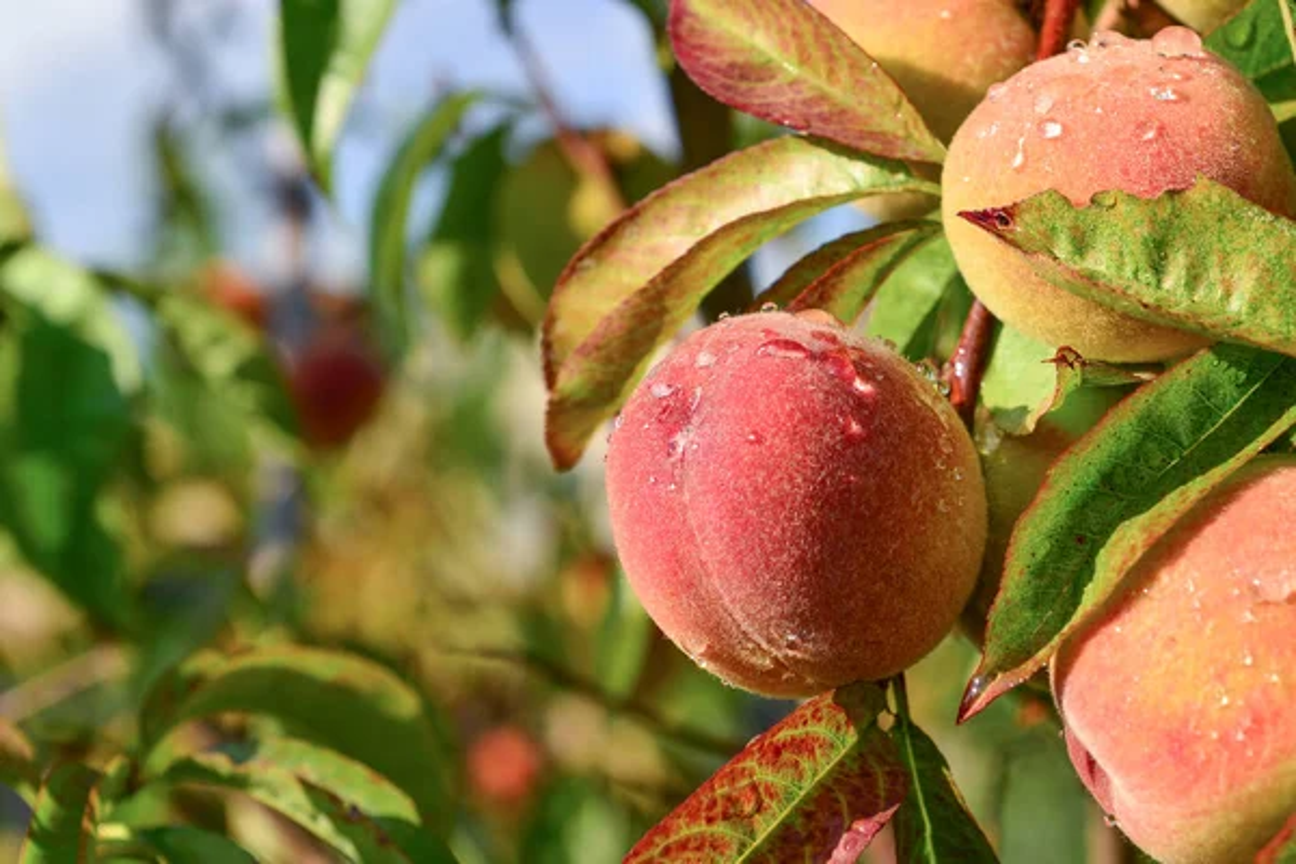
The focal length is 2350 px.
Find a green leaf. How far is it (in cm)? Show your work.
Pixel: (679, 266)
Opposite edges: (549, 379), (830, 145)
Size in the image = √((830 − 549)² + (379 − 145)²) = 366 px
True size ≈ 7.1 cm
Distance = focal length × true size / size in the image = 2350 × 7.1 / 366 = 45.6 cm
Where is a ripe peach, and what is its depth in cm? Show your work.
Pixel: (793, 504)
Opposite edges: (659, 366), (932, 646)
Size in the image = √((932 − 659)² + (646 − 366)²) = 391 px
True size ≈ 6.6 cm
Distance = focal length × true size / size in the image = 2350 × 6.6 / 391 = 39.7 cm
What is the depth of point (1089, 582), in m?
0.379
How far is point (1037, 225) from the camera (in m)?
0.370
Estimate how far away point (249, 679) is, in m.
0.557
